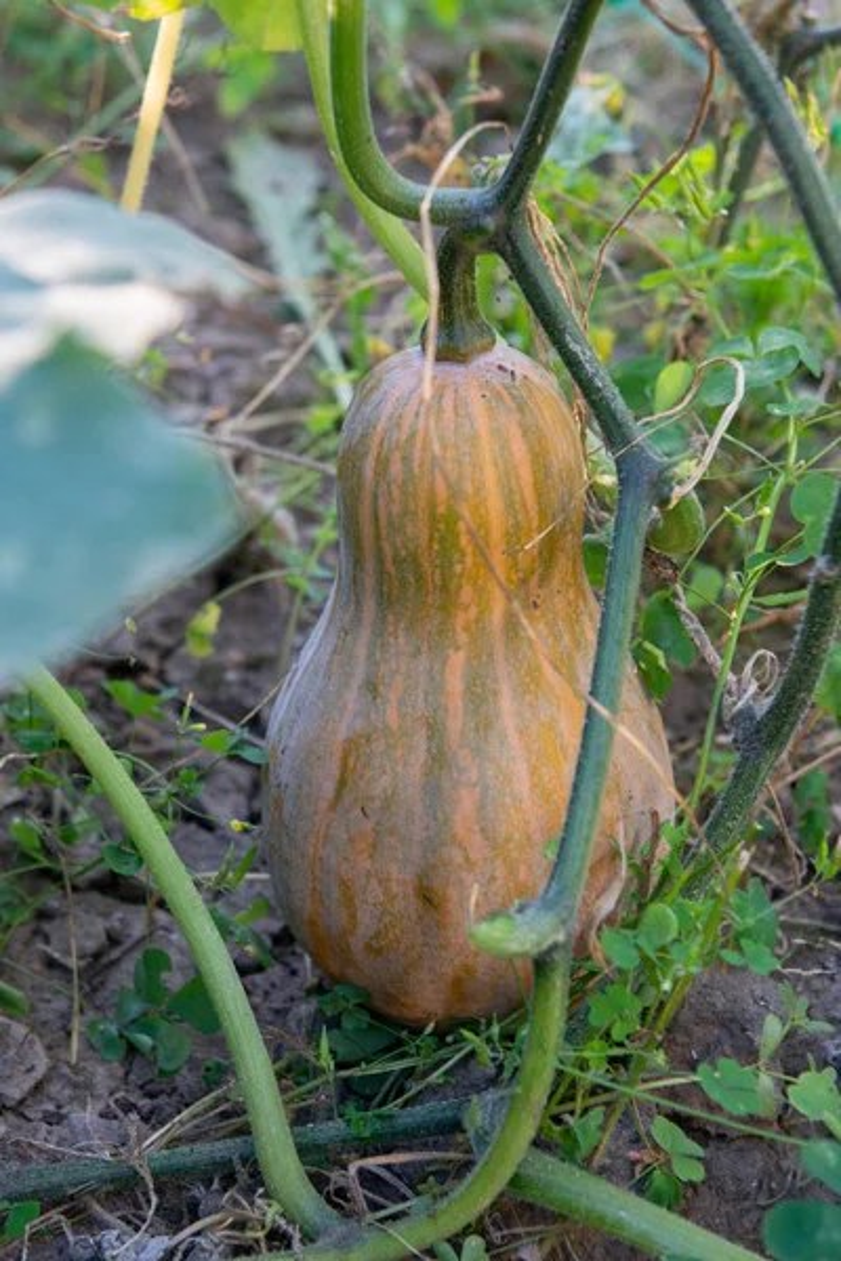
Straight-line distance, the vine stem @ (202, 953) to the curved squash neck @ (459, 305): 22.2 cm.
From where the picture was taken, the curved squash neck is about 75.3 cm away.
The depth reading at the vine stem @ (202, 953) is 74.0 cm.
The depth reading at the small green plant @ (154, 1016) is 81.4 cm.
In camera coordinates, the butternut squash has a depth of 76.2 cm.
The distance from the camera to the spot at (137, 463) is 53.4 cm.
